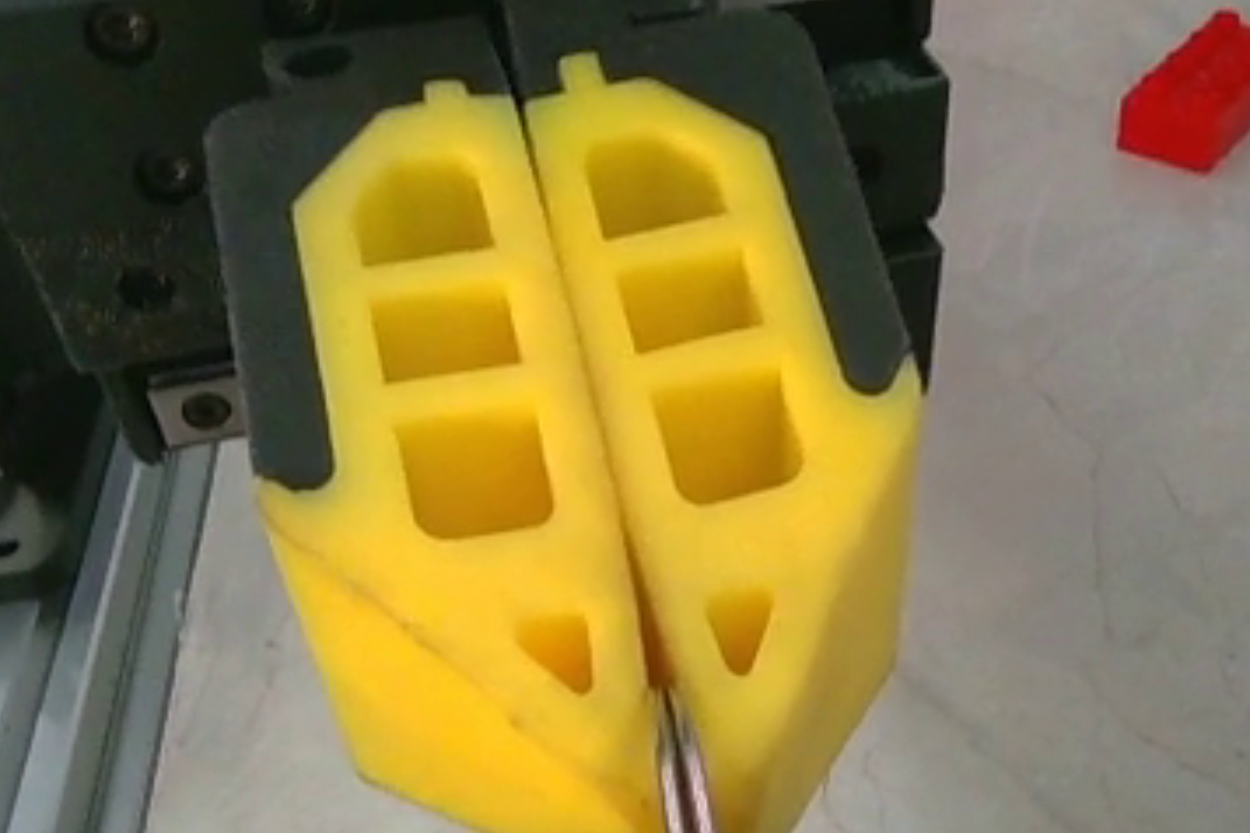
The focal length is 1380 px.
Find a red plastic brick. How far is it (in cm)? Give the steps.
Pixel: (1227, 78)
Edges: (1173, 54), (1245, 130)
Span in pixels = sqrt((1245 - 1173)^2 + (130 - 54)^2) = 105 px
True span: about 3.4 cm
Distance = focal length * true span / span in pixels = 1380 * 3.4 / 105 = 44.7 cm
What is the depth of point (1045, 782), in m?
0.283
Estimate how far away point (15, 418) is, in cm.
38.6
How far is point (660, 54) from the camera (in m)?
0.122
